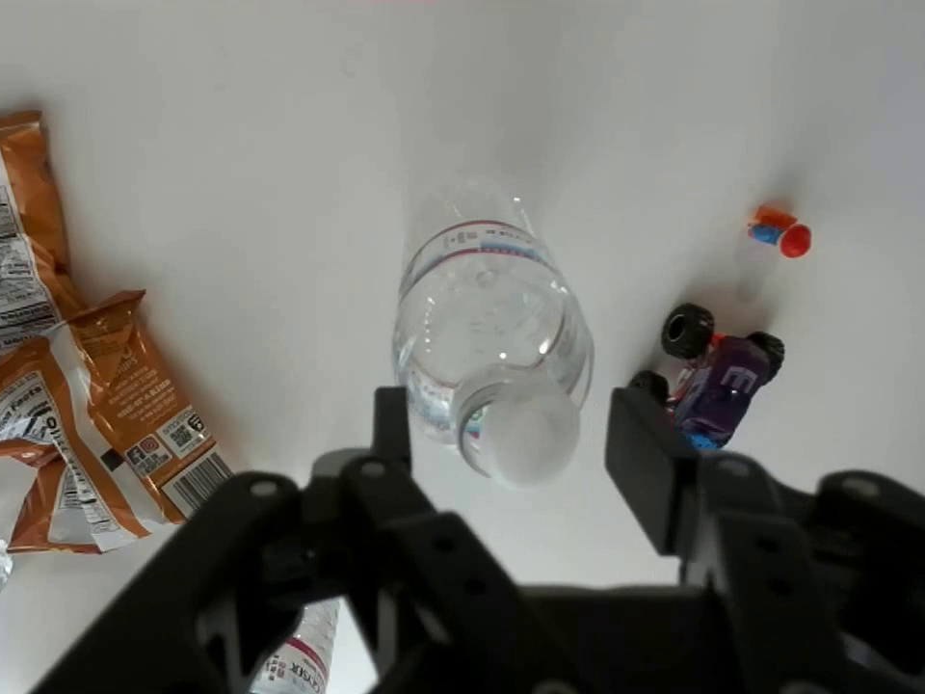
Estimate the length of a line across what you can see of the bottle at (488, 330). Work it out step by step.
Actual size ≈ 6.2 cm
Edge pixels: (397, 319), (592, 344)
Size in pixels = sqrt((592 - 397)^2 + (344 - 319)^2) = 197 px
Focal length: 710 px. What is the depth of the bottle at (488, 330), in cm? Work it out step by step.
Distance = focal length * actual size / size in pixels = 710 * 6.2 / 197 = 22.3 cm
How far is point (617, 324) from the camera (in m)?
0.363
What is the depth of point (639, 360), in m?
0.370
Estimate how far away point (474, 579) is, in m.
0.090
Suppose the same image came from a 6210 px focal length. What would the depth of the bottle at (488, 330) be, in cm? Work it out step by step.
Distance = focal length * actual size / size in pixels = 6210 * 6.2 / 197 = 195.4 cm
